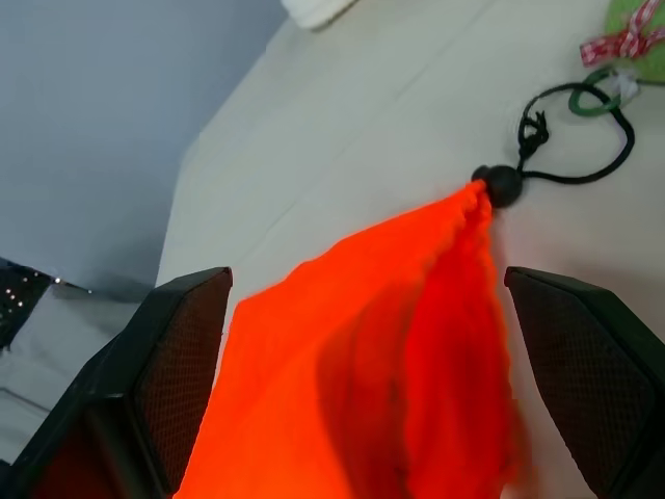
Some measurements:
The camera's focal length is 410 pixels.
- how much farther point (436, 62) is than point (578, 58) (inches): 3
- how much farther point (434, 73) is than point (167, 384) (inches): 7
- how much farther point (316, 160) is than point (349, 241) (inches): 4
